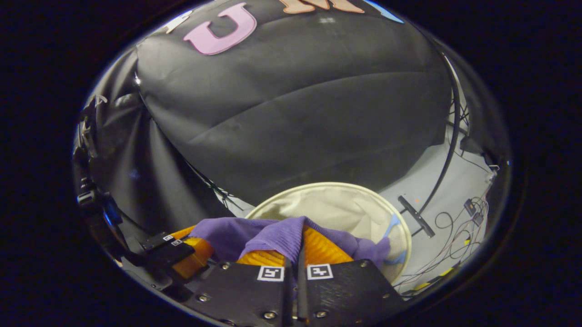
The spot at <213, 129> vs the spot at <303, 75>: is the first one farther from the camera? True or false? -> True
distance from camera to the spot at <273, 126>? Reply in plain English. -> The camera is 19.4 inches from the spot at <273, 126>.
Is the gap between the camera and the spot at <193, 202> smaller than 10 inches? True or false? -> False
